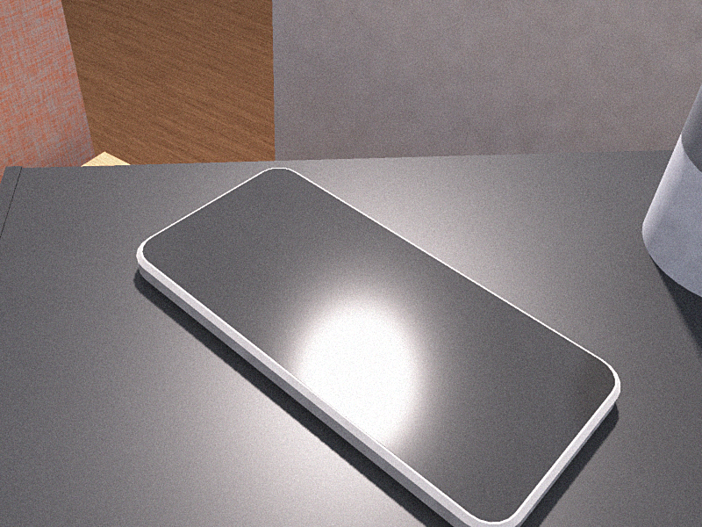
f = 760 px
### Tell me which of pixel (261, 500) and pixel (250, 197) sits nearer to the lens.
Pixel (261, 500).

### Camera-to-phone at (386, 345) range?
21.9 cm.

### Nearer to camera: pixel (518, 300), or pixel (237, 400)?
Pixel (237, 400).

### Pixel (340, 407) closer than pixel (615, 304)? Yes or no?
Yes.

### How far is pixel (250, 197) to the phone at (386, 345)?
7.8 cm.

### What's the length of the vector from pixel (237, 400) to pixel (549, 323)?
10.0 cm.

### Estimate, in the real 3D scene, the distance from pixel (261, 500) to pixel (518, 300).
10.5 cm.

### What distance separates pixel (549, 323) from the camera?
23.9 cm.

